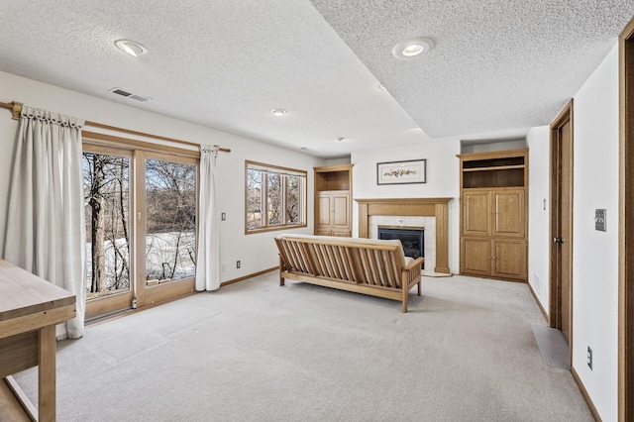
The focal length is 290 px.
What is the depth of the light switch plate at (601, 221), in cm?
168.8
